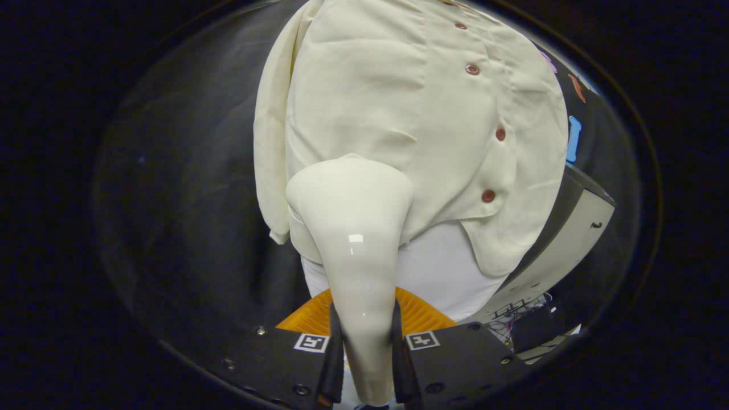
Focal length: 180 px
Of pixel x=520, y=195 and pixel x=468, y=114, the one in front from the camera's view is pixel x=468, y=114.
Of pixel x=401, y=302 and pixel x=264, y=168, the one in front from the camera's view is pixel x=401, y=302.
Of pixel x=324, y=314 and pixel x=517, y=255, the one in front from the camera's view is pixel x=324, y=314.
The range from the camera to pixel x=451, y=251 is twenty centimetres.
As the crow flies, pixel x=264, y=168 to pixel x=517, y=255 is thirty-five centimetres.
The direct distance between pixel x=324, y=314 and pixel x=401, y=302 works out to five centimetres.
